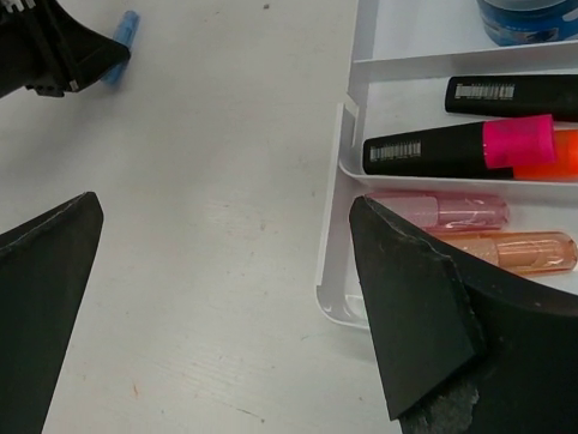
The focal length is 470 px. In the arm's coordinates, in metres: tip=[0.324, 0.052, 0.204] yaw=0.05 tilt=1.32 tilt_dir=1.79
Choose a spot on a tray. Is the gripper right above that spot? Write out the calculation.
Tray: at (419, 37)
Going straight down, the gripper lands at: (396, 275)
Offset right in the image ≈ 0.037 m
Offset up in the image ≈ 0.159 m
Image right, in the arm's axes = (cos(yaw), sin(yaw)) = (cos(0.05), sin(0.05)) = (0.999, 0.050)
Image up, in the arm's axes = (-sin(yaw), cos(yaw)) = (-0.050, 0.999)
Move = offset right * image right + offset up * image up = 0.037 * (0.999, 0.050) + 0.159 * (-0.050, 0.999) = (0.029, 0.161) m
New position = tip + move = (0.324, 0.052) + (0.029, 0.161) = (0.353, 0.213) m
Length of the move = sqrt(0.029^2 + 0.161^2) = 0.164 m
Lined up (within 0.02 m)? 0.164 >= 0.02, so no
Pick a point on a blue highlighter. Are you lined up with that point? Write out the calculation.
Blue highlighter: at (128, 26)
Going straight down, the gripper lands at: (396, 275)
Offset right in the image ≈ -0.252 m
Offset up in the image ≈ 0.276 m
Image right, in the arm's axes = (cos(yaw), sin(yaw)) = (cos(0.05), sin(0.05)) = (0.999, 0.050)
Image up, in the arm's axes = (-sin(yaw), cos(yaw)) = (-0.050, 0.999)
Move = offset right * image right + offset up * image up = -0.252 * (0.999, 0.050) + 0.276 * (-0.050, 0.999) = (-0.266, 0.263) m
New position = tip + move = (0.324, 0.052) + (-0.266, 0.263) = (0.058, 0.315) m
Length of the move = sqrt((-0.266)^2 + 0.263^2) = 0.374 m
Lined up (within 0.02 m)? 0.374 >= 0.02, so no
